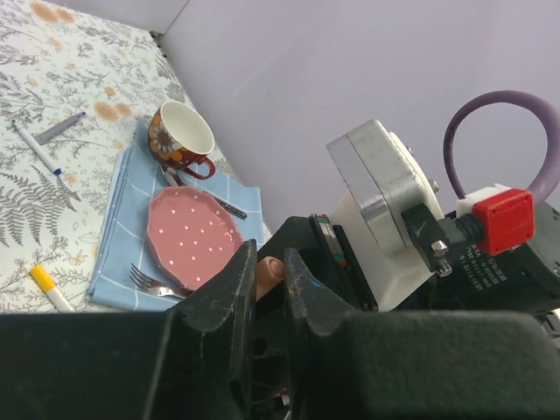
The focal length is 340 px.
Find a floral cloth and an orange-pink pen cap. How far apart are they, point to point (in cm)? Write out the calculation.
Floral cloth: at (52, 206), depth ~ 42.9 cm
Orange-pink pen cap: at (269, 271), depth ~ 16.1 cm
Gap in the image plane ~ 27.9 cm
Depth gap = 42.9 - 16.1 = 26.8 cm
Straight-line distance = sqrt(gap in the image plane**2 + depth gap**2) = sqrt(27.9**2 + 26.8**2) = 38.7 cm
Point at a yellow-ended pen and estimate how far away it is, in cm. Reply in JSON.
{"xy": [48, 289], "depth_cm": 37.3}
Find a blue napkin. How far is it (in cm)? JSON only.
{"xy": [118, 236], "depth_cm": 46.4}
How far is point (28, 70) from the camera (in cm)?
49.9
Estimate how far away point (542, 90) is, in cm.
53.4
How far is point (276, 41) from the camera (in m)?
0.72
